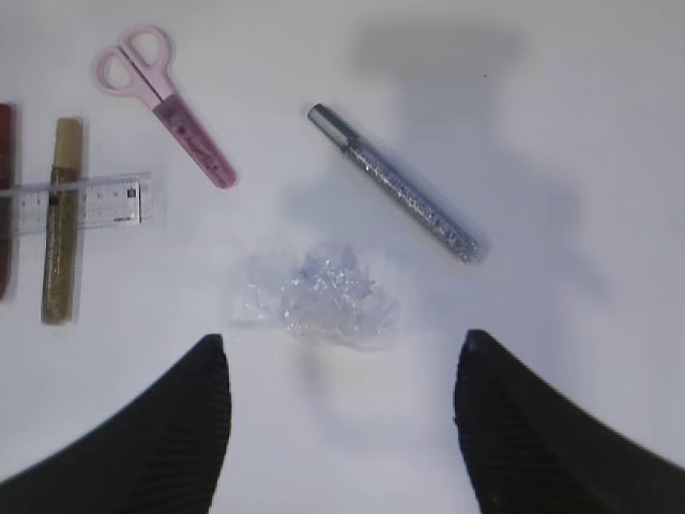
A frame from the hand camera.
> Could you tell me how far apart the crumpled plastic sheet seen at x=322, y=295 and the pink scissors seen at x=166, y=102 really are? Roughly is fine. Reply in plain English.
About 15 cm, straight-line.
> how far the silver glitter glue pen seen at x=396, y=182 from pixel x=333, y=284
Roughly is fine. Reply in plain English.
Approximately 7 cm.
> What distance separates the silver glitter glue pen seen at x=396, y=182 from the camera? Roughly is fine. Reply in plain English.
It's about 30 cm away.
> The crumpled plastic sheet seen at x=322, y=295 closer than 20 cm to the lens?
no
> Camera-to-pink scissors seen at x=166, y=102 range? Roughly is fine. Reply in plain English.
I'd say 33 cm.
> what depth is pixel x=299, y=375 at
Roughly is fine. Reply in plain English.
31 cm.
